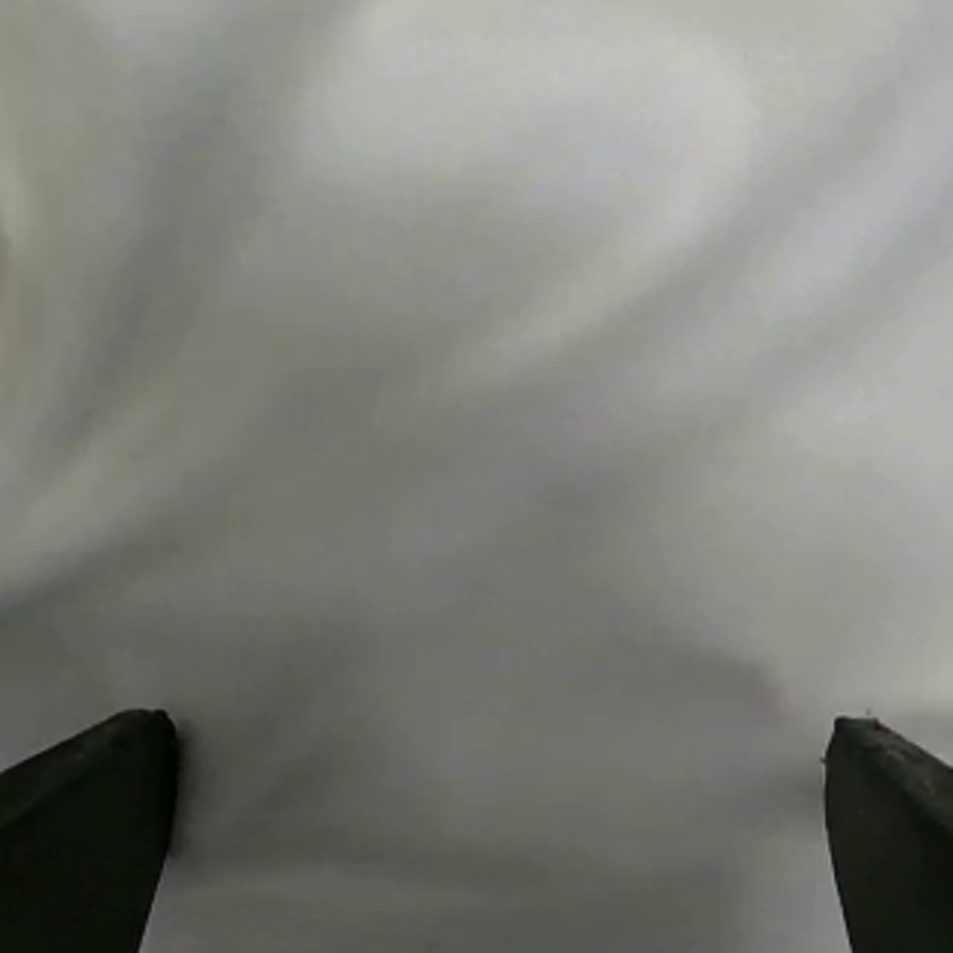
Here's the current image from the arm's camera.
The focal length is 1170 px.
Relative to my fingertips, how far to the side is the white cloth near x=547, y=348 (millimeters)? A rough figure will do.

Taken left-right from the claw, the white cloth near x=547, y=348 is located 7 mm to the right.

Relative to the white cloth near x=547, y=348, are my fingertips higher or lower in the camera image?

The fingertips are lower in the camera image.

